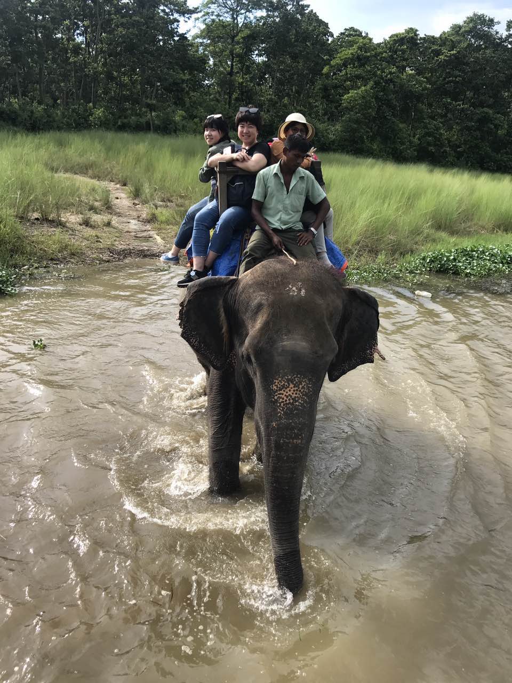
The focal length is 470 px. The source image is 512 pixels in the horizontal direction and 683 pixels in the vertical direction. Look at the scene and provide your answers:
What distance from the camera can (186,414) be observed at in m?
4.21

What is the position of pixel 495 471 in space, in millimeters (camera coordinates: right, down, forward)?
(1860, 1014, 3631)

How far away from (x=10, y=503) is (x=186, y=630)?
1.47m

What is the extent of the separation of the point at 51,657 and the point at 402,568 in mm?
1870

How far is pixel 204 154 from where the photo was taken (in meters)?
15.3

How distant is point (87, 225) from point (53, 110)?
17195mm

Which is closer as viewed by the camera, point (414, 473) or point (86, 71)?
point (414, 473)

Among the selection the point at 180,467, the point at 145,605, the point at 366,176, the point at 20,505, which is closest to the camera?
the point at 145,605

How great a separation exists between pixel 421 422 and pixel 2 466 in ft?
11.3

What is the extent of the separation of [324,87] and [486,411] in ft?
102

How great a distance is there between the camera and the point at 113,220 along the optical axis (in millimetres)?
9953

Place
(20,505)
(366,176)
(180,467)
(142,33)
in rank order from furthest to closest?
(142,33)
(366,176)
(180,467)
(20,505)

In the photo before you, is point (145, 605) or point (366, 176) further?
point (366, 176)

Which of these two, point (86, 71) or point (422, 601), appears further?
point (86, 71)

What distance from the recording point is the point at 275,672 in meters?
2.04

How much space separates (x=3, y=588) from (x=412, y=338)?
17.1ft

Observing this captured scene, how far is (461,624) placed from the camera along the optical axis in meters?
2.36

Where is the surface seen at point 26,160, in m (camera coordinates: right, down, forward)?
(-5.22, -4.11, 10.63)

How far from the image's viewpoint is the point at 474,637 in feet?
7.50

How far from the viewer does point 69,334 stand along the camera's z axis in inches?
213

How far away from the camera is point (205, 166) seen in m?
4.20

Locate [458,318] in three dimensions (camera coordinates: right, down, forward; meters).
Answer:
(3.04, -0.34, 7.01)

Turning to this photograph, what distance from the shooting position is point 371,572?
105 inches
